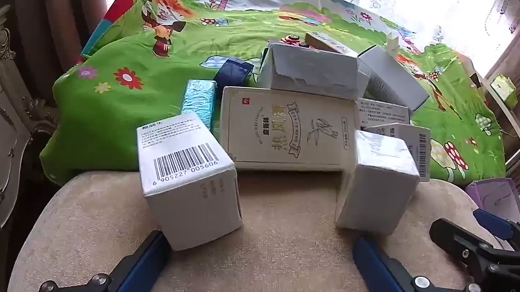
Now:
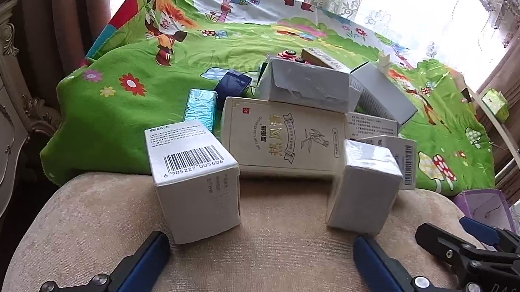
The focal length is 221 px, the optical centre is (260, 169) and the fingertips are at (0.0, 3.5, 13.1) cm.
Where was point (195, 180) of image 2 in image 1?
[187, 186]
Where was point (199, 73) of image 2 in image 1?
[199, 62]
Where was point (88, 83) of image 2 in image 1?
[83, 81]
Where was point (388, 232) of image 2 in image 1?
[401, 230]
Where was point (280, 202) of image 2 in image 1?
[285, 199]
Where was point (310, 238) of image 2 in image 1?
[318, 240]
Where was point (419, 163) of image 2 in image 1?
[430, 151]
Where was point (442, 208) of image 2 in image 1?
[456, 199]
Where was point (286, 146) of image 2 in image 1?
[291, 138]
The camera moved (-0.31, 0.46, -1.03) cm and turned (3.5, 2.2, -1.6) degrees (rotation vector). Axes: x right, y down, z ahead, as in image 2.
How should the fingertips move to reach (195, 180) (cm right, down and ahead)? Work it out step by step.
In image 1: (187, 186)
Lens distortion: small
Without the rotation = (187, 186) rotated by (-3.5, -2.2, 1.6) degrees = (176, 198)
Disparity in x = 176 − 195 = -19 px
Pixels from centre = 176 − 260 = -84 px
Depth = (focal length × move right − pixels from centre × move ahead) ÷ disparity = (221 × (-0.31) − (-84) × (-1.03)) ÷ (-19) = (-68.51 − 86.52) ÷ (-19) = -155.03 ÷ (-19) = 8.2 cm
Right of the camera = (x − centre x) × depth ÷ focal length = (195 − 260) × 8.2 ÷ 221 = -2.4 cm
Down from the camera = (y − centre y) × depth ÷ focal length = (180 − 169) × 8.2 ÷ 221 = 0.4 cm
Offset = (right, down, depth) − fingertips = (-2.4, 0.4, 8.2) − (0.0, 3.5, 13.1) = (-2.4, -3.1, -4.9) cm
Between the fingers? no
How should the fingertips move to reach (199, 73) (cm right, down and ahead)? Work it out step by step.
In image 1: (199, 62)
Lens distortion: too large to triangulate
Estimated depth ≈ 26.2 cm
Right of the camera ≈ -8.1 cm
Down from the camera ≈ -12.6 cm
Offset = (right, down, depth) − fingertips = (-8.1, -12.6, 26.2) − (0.0, 3.5, 13.1) = (-8.1, -16.1, 13.1) cm
Between the fingers? no
